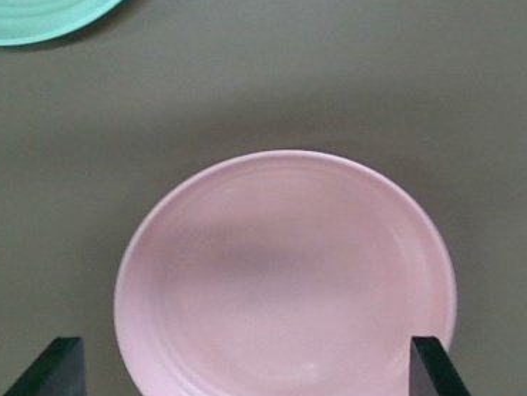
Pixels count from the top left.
[request] How far left or right should I steer the arm to line up with the pink plate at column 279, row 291? No need to be exact.
[reply] 8 mm to the right
[request] Along the approach direction, how far is the pink plate past the fingertips? No need to be exact.
[reply] 176 mm
